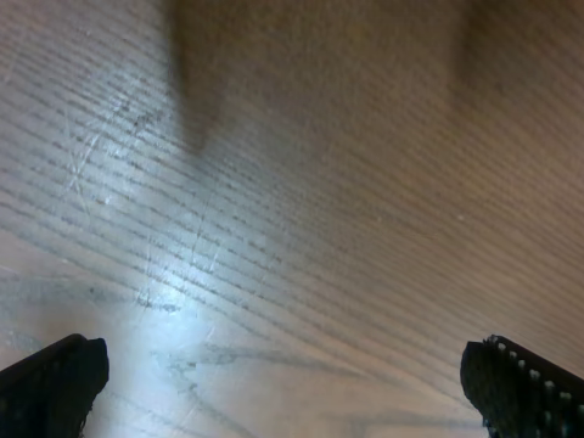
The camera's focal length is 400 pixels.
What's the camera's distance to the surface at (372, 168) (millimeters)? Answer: 156 mm.
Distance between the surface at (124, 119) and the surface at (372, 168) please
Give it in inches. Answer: 3.7 in.
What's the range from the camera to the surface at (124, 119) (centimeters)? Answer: 13.7 cm.
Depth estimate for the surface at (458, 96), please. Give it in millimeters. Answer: 147 mm.
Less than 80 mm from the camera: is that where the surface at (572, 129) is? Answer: No.
